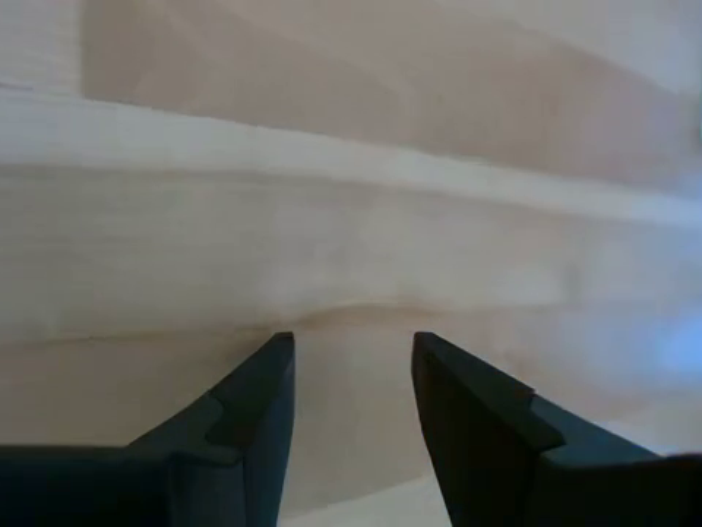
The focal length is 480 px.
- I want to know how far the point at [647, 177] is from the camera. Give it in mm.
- 215 millimeters
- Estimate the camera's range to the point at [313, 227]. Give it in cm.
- 12 centimeters
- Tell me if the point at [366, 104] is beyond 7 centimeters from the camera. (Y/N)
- Y
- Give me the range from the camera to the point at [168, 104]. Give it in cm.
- 10 centimeters
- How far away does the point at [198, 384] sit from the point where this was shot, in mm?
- 102 millimeters
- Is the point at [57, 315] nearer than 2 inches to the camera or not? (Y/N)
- N
